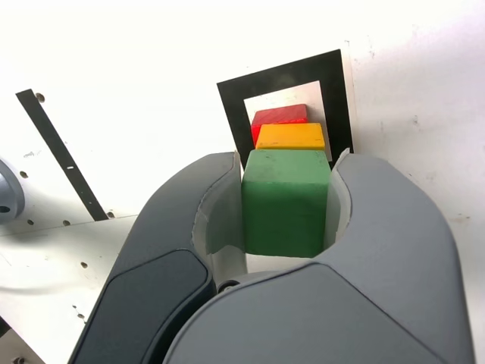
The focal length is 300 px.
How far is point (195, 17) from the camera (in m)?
0.22
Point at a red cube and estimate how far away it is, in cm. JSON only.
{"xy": [293, 114], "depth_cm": 22.0}
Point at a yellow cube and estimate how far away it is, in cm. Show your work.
Position in the image: (275, 136)
Opposite edges: (259, 136), (323, 136)
Span in the image = 323 - 259 = 64 px
Actual span ≈ 3.9 cm
Depth = focal length × actual span / span in the image = 300 × 3.9 / 64 = 18.3 cm
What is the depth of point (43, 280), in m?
0.41
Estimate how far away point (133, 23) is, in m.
0.23
